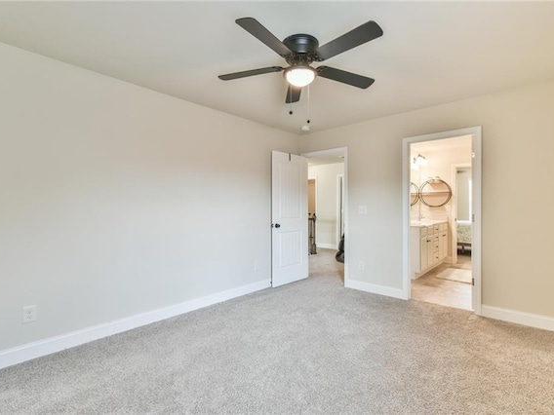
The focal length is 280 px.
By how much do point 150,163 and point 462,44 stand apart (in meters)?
2.95

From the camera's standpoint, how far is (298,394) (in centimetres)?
178

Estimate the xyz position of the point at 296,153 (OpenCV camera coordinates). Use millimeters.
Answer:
(351, -939, 4783)

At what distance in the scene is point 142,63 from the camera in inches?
94.0

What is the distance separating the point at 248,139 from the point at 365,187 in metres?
1.81

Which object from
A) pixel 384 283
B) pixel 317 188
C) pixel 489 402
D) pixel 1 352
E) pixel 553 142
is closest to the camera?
pixel 489 402

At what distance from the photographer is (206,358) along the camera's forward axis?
221cm

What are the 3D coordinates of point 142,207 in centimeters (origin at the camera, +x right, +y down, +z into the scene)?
(-138, -1, 287)

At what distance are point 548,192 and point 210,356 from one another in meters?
3.48

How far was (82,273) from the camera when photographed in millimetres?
2495

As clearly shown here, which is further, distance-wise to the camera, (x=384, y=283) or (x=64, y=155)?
(x=384, y=283)

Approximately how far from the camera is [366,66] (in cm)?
239

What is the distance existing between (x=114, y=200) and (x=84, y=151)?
0.49 meters

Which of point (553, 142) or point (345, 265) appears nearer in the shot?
point (553, 142)

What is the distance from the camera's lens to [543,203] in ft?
8.76

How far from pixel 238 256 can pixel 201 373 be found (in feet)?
6.01

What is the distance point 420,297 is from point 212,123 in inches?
139

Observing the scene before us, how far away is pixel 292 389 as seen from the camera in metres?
1.83

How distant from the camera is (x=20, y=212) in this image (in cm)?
220

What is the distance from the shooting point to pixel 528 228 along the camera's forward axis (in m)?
2.75

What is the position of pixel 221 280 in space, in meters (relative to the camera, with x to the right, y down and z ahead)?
(-0.71, 0.93, 3.57)

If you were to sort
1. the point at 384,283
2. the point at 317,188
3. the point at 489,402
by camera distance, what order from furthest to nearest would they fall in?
the point at 317,188, the point at 384,283, the point at 489,402
